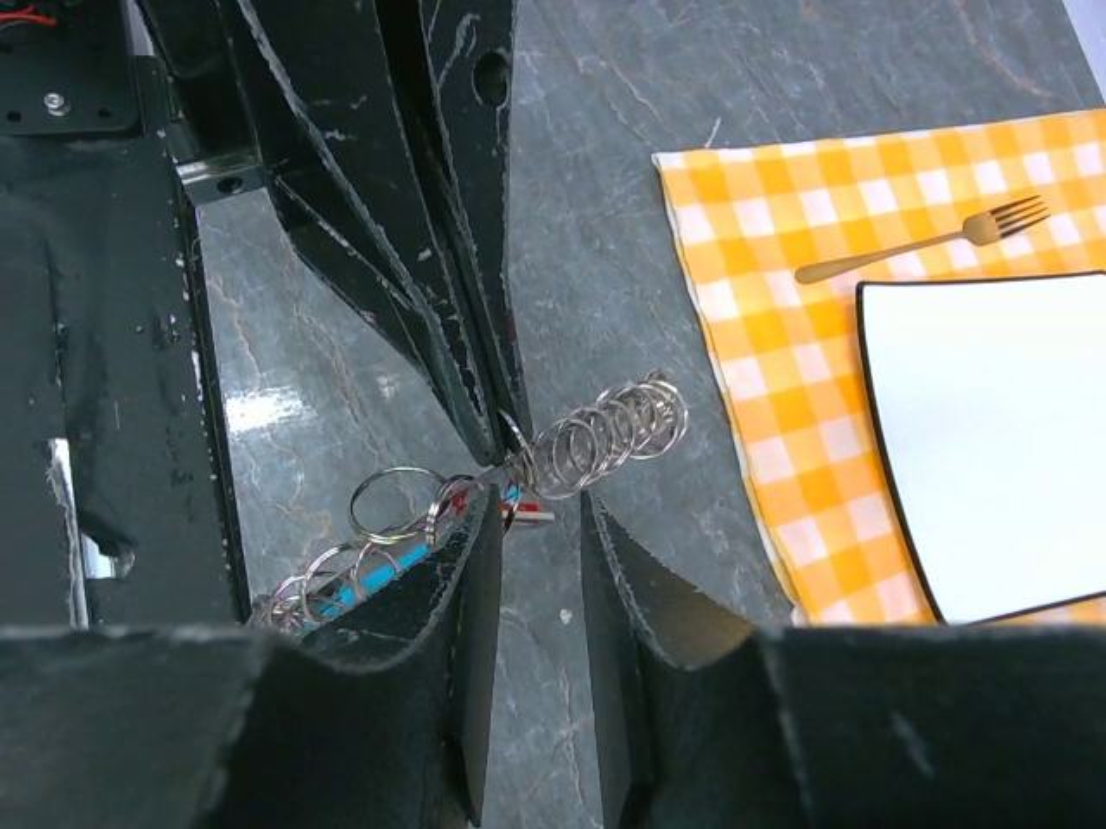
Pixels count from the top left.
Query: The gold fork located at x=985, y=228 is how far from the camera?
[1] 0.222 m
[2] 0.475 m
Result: [2] 0.475 m
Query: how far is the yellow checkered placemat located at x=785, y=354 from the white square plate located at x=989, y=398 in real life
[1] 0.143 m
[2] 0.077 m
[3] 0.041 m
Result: [1] 0.143 m
